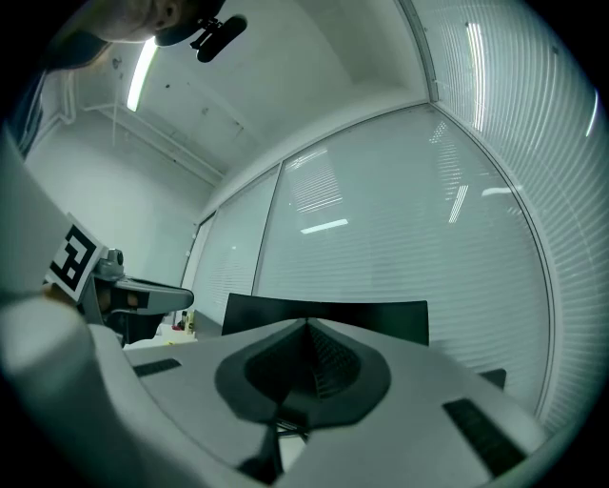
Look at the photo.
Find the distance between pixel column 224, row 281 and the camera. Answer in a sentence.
Pixel column 224, row 281 lies at roughly 1.018 m from the camera.

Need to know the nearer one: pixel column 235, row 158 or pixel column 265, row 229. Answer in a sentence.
Of pixel column 265, row 229 and pixel column 235, row 158, the one nearer the lens is pixel column 265, row 229.

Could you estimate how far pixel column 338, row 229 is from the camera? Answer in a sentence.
By my estimate, pixel column 338, row 229 is 0.615 m from the camera.

